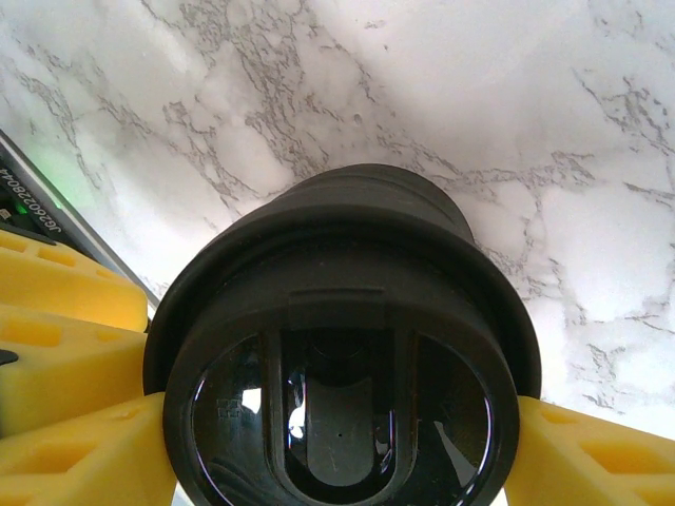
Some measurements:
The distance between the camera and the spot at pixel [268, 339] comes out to seventy-four millimetres.
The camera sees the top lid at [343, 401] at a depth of seventy-eight millimetres.
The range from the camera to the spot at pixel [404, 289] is seventy-three millimetres.
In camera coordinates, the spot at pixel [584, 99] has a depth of one hundred forty-five millimetres.
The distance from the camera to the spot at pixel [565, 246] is one hundred sixty millimetres.
